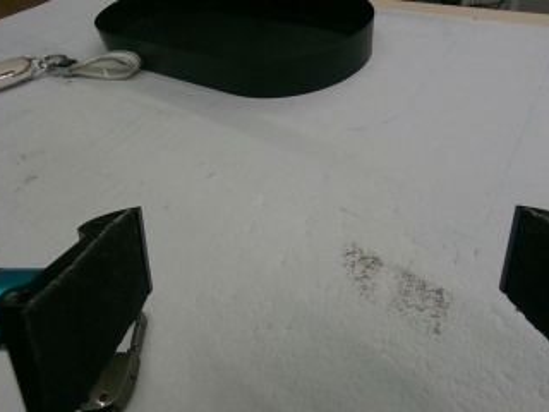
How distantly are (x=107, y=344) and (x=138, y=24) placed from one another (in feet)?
1.465

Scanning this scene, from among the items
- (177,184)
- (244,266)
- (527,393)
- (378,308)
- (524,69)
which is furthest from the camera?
(524,69)

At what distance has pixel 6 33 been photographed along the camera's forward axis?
49.4 centimetres

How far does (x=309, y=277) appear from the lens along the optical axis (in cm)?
16.8

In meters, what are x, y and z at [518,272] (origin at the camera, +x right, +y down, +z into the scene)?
(0.058, 0.016, 0.086)

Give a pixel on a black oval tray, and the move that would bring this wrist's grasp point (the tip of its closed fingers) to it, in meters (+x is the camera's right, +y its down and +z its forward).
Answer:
(246, 43), offset (-0.038, -0.163, 0.243)

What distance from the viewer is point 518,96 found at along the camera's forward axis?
24.2cm

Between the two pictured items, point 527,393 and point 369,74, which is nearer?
point 527,393

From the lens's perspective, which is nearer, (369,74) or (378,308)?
(378,308)

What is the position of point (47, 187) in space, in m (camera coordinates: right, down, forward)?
(-0.145, -0.011, 0.241)

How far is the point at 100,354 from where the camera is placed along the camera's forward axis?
0.070 meters

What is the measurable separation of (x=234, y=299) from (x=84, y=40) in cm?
40.8

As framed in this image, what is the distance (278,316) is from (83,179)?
16.4 cm

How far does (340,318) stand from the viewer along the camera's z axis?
15.2 centimetres

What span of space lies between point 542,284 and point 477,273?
84 millimetres

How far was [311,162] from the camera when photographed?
0.224m

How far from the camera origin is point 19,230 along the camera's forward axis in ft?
0.707

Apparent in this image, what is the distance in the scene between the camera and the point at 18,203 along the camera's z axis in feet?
0.766
